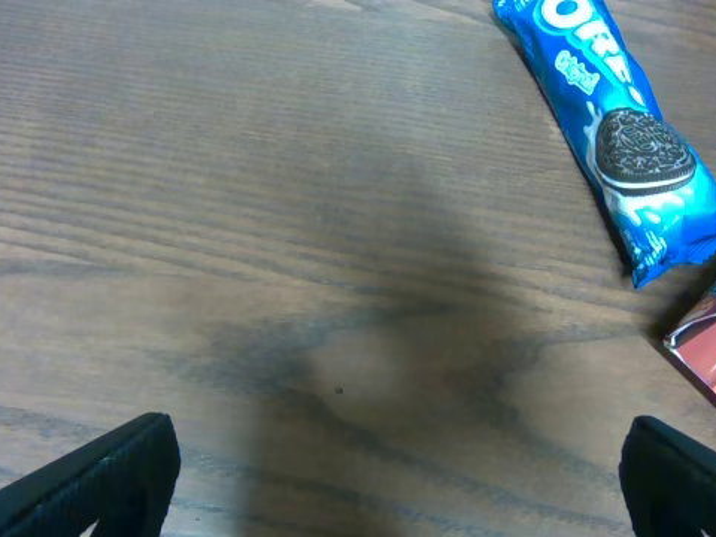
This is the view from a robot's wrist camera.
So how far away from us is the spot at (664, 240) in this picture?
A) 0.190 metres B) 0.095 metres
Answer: A) 0.190 metres
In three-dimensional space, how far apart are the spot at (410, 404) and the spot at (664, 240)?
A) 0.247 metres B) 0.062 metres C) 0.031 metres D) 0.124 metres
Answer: D) 0.124 metres
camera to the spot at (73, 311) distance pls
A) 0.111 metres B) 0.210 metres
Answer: B) 0.210 metres
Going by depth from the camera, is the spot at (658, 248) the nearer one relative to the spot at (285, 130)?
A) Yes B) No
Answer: A) Yes
